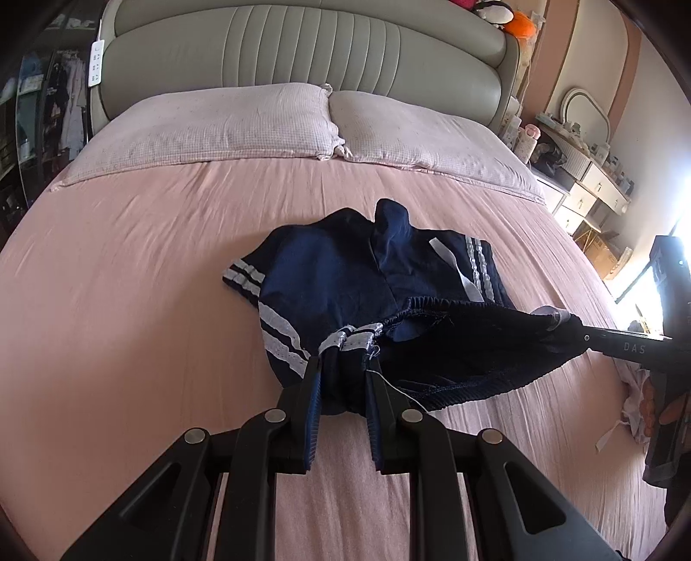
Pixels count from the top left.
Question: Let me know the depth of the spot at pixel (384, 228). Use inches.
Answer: ~11.9 in

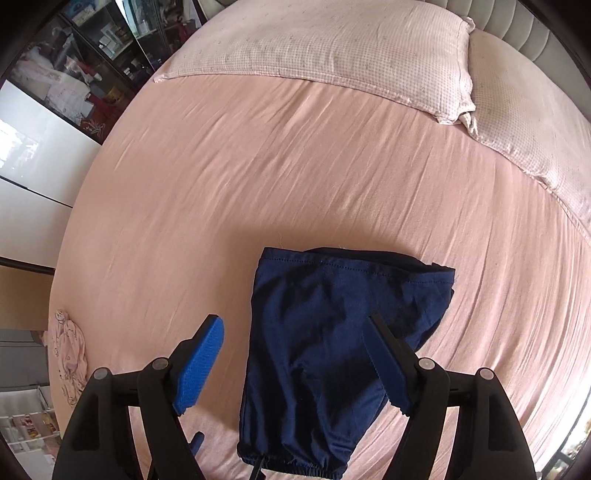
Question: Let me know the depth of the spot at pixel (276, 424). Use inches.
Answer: ~8.2 in

